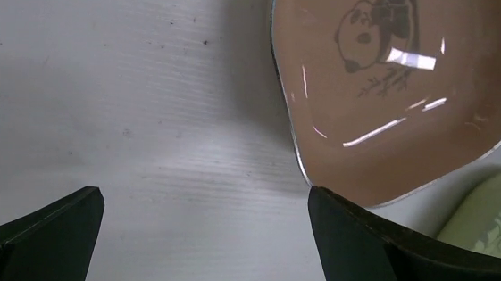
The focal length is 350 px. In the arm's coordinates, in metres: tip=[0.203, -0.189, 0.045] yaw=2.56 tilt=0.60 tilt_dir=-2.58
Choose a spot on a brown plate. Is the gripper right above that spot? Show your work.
Brown plate: pixel (376, 70)
Spot straight below the gripper: (188, 167)
Offset right in the image ~ 0.105 m
Offset up in the image ~ 0.045 m
Image right, in the arm's axes = (cos(yaw), sin(yaw)) = (cos(2.56), sin(2.56)) = (-0.836, 0.549)
Image up, in the arm's axes = (-sin(yaw), cos(yaw)) = (-0.549, -0.836)
Move = offset right * image right + offset up * image up = 0.105 * (-0.836, 0.549) + 0.045 * (-0.549, -0.836) = (-0.112, 0.020) m
Target = tip + move = (0.203, -0.189) + (-0.112, 0.020) = (0.091, -0.169) m
Distance to move = sqrt((-0.112)**2 + 0.020**2) = 0.114 m
Lined up (within 0.02 m)? 0.114 >= 0.02, so no
